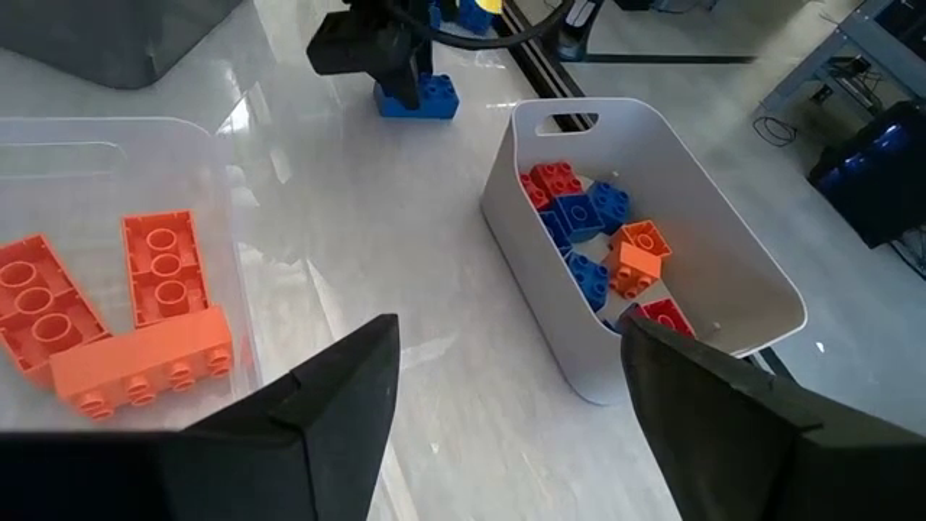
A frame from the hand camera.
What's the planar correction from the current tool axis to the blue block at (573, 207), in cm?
To line the gripper up with the blue block at (573, 207) in its own frame, it should move 7.1cm to the right and 3.1cm down.
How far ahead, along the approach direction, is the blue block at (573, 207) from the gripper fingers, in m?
The approach-axis offset between the TCP and the blue block at (573, 207) is 0.247m.
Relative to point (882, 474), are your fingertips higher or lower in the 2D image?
In the 2D image, the fingertips appear higher than point (882, 474).
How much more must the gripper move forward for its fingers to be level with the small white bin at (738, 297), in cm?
The along-axis distance from the fingertips to the small white bin at (738, 297) works out to 19.6cm.
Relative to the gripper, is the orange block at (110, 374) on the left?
Yep.
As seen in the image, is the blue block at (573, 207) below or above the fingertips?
The blue block at (573, 207) appears above the fingertips in the image.
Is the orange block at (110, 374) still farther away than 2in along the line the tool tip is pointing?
Yep.
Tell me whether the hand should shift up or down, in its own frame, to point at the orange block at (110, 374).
To aim directly at the orange block at (110, 374), the end effector must shift, in its own frame, down.
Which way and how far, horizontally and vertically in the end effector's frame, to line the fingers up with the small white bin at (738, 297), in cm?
The alignment correction needed for the small white bin at (738, 297) in gripper coordinates is 17.8cm to the right and 8.1cm down.
